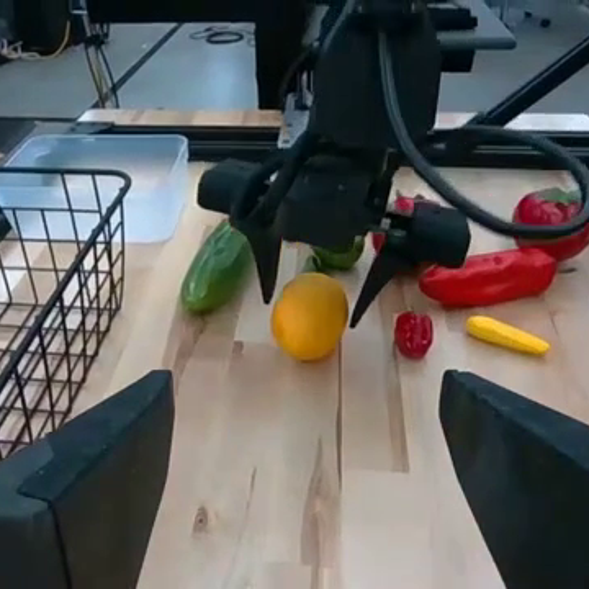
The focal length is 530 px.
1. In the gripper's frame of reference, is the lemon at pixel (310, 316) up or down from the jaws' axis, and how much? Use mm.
90 millimeters down.
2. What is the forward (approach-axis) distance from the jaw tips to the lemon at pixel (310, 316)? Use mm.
266 millimeters.
